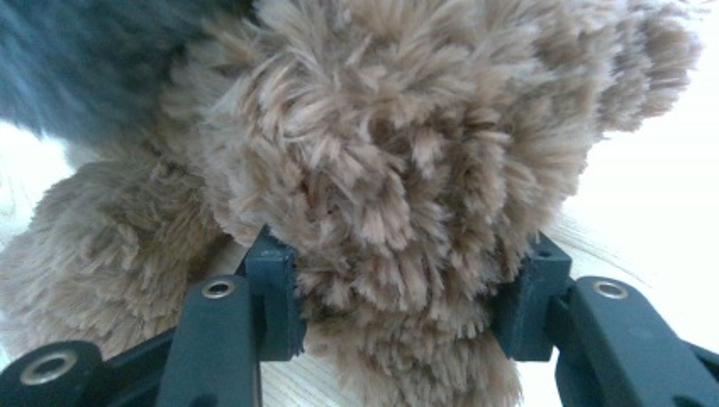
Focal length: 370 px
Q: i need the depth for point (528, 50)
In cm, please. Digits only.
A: 6.5
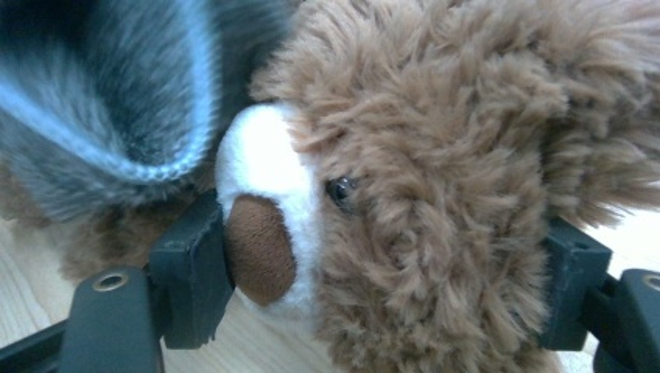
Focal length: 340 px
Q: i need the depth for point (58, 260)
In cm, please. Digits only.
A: 19.1
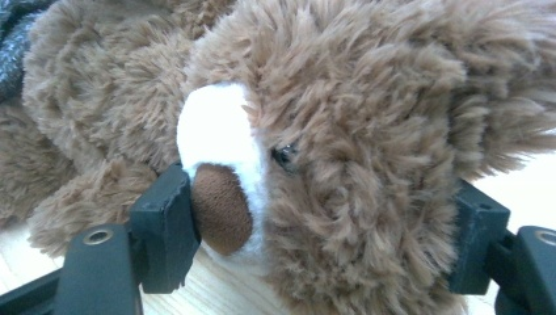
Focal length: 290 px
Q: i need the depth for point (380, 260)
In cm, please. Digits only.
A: 7.0
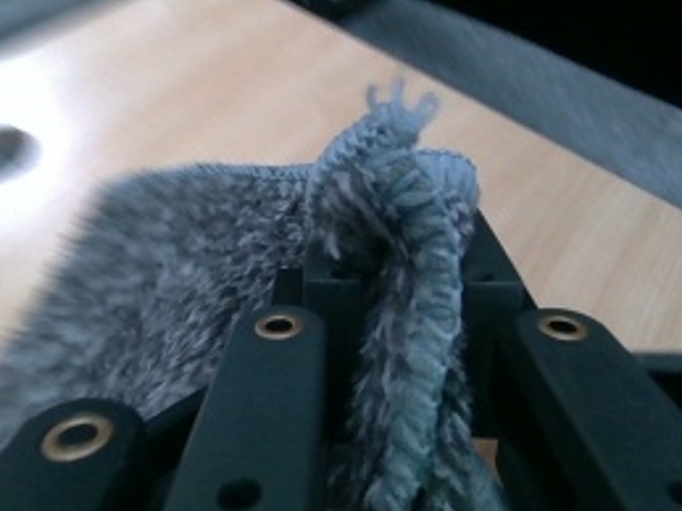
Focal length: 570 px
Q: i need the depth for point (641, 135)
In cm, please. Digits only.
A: 128.1
